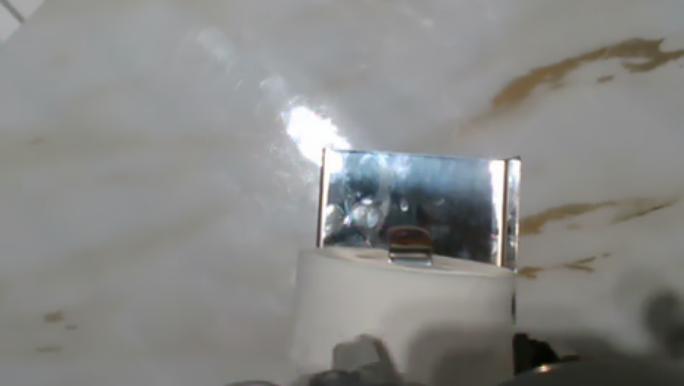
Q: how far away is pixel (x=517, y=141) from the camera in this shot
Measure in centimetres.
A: Pixel (x=517, y=141) appears at a camera distance of 35.5 centimetres.
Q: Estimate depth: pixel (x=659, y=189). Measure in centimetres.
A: Looking through the camera, pixel (x=659, y=189) is about 35.2 centimetres away.
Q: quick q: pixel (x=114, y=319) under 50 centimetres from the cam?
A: yes
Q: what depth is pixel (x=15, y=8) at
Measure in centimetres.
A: Pixel (x=15, y=8) has a depth from the camera of 36.9 centimetres.
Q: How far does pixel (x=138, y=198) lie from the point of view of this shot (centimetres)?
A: Pixel (x=138, y=198) has a depth from the camera of 35.8 centimetres.
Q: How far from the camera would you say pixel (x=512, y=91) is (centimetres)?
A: Measured from the camera, pixel (x=512, y=91) is 35.7 centimetres away.
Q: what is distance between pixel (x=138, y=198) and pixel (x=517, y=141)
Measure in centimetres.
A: In the real scene, pixel (x=138, y=198) and pixel (x=517, y=141) are separated by 20.3 centimetres, point to point.
